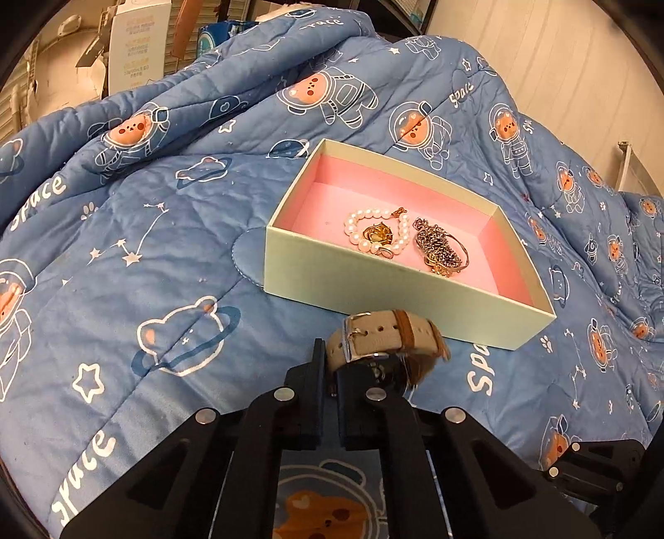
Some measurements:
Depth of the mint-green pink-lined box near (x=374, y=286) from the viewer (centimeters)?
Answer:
13.1 centimeters.
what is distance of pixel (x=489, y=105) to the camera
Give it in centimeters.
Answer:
28.2 centimeters.
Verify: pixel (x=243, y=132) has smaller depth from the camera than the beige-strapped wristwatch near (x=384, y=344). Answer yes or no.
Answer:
No.
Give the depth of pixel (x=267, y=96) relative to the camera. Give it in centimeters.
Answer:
25.7 centimeters.
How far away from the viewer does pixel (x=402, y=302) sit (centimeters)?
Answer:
13.6 centimeters.
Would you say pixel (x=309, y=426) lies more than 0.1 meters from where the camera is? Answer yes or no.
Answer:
No.
